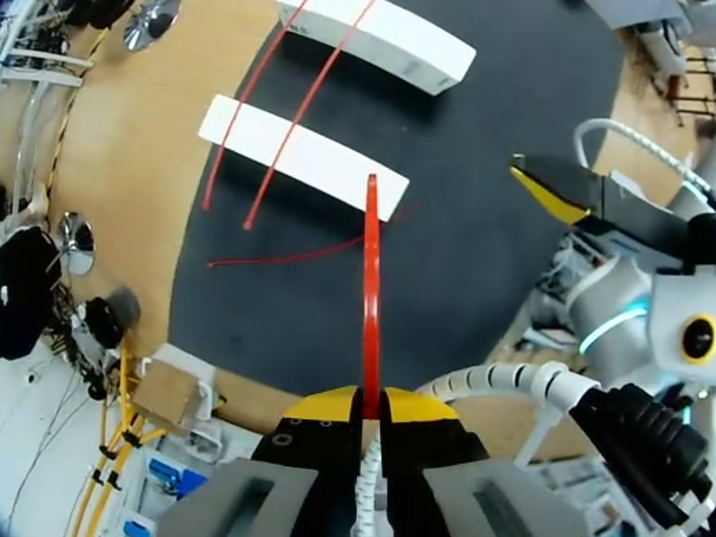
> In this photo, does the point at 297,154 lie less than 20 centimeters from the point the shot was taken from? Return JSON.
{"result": false}
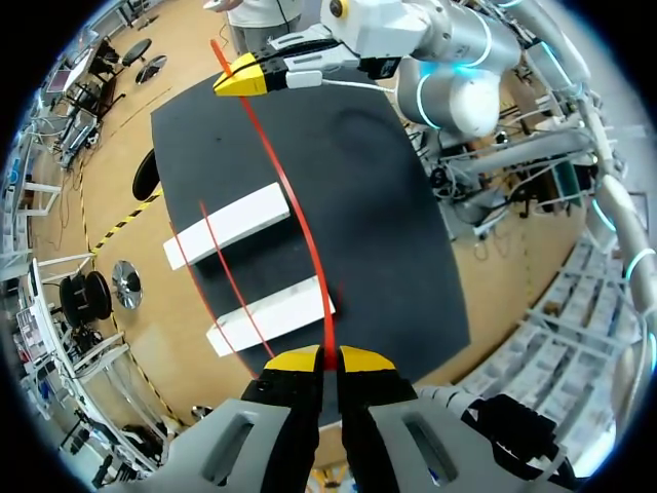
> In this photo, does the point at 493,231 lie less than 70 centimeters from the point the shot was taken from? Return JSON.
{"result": false}
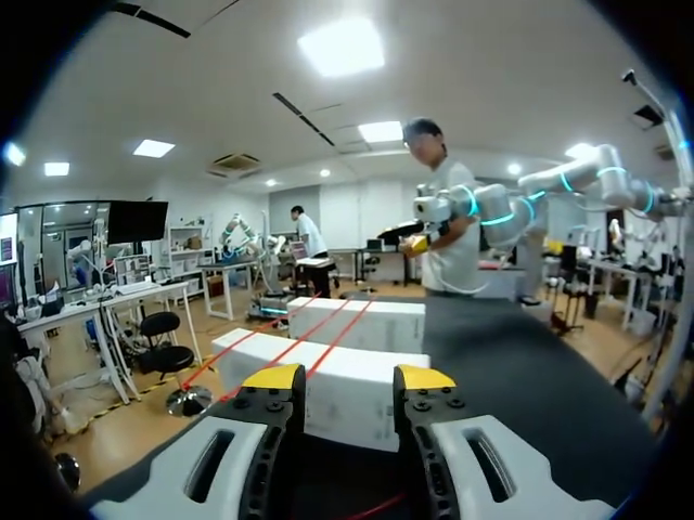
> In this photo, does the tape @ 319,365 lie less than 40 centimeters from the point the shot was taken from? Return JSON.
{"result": true}
